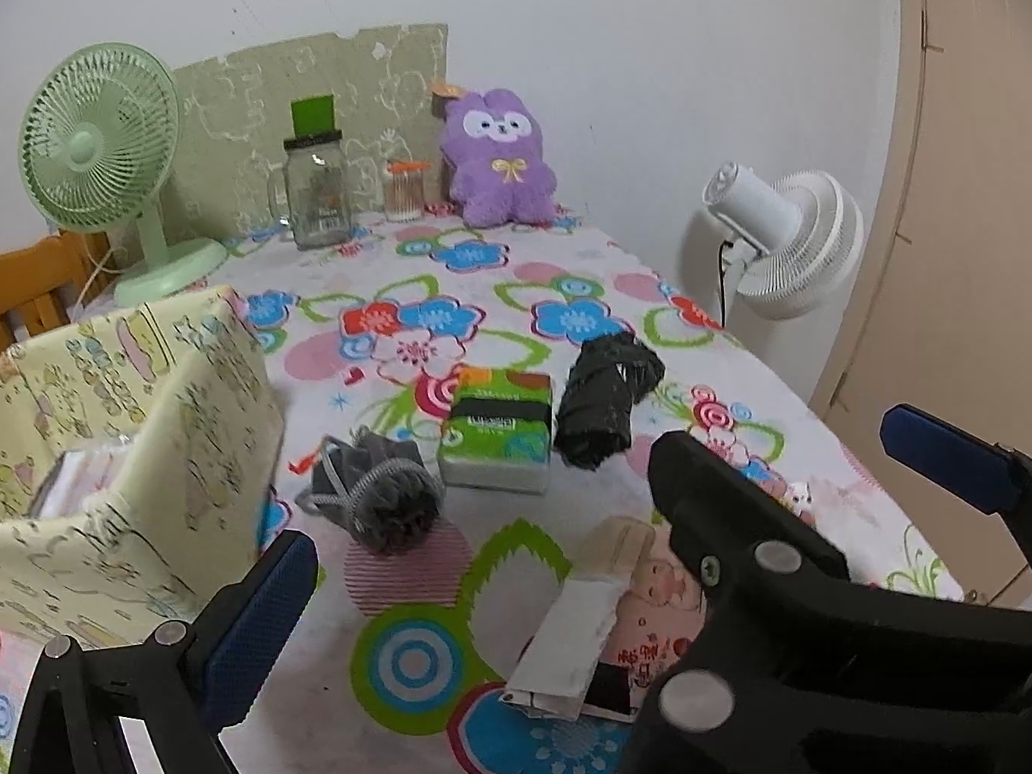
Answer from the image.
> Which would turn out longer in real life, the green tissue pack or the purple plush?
The purple plush.
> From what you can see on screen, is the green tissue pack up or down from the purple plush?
Down.
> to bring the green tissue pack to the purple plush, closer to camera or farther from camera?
Farther.
